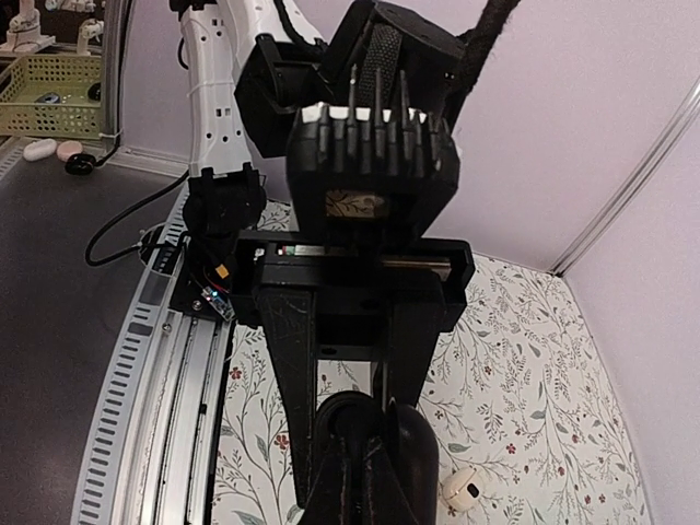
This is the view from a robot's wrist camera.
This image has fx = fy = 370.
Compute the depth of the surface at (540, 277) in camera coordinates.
Looks like 76.2 cm.
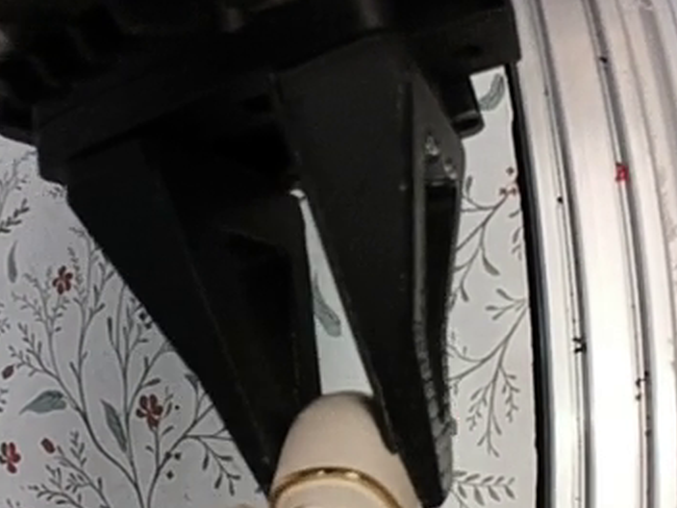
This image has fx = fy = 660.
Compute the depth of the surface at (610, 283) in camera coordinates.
Looks like 28.1 cm.
